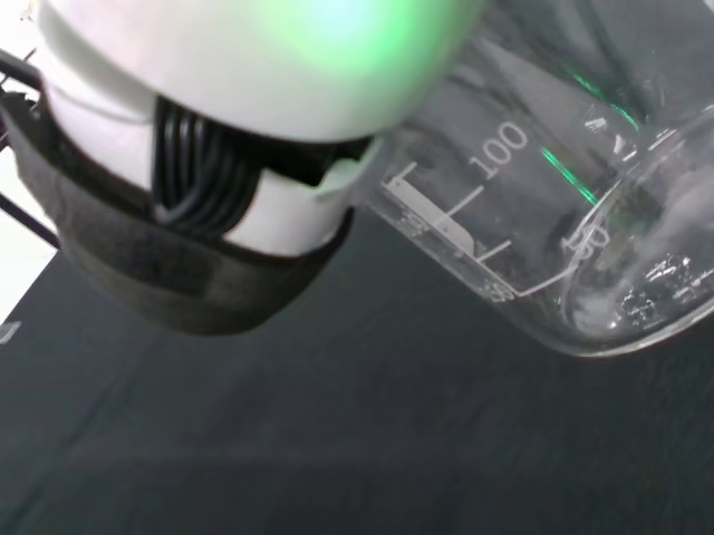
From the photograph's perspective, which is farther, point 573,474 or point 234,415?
point 234,415

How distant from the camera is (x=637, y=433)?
190mm

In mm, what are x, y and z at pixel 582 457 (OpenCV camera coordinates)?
(63, 54, 194)

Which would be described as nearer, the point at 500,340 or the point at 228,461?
the point at 500,340

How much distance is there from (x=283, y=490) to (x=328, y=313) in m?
0.087

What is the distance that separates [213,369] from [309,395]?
0.077 meters

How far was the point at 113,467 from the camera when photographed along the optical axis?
33.4cm

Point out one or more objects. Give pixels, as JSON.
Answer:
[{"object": "beaker", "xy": [558, 223]}]

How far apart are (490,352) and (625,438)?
0.197 ft

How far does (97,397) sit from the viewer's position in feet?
1.287

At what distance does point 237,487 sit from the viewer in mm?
272

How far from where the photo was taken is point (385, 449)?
0.239 meters

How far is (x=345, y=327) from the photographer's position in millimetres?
300

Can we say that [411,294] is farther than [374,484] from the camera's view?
Yes

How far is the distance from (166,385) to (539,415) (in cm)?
21.3

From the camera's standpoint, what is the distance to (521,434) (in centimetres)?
21.1

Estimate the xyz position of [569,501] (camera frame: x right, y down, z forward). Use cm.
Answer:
(5.7, 6.4, 18.8)

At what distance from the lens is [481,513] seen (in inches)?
7.93
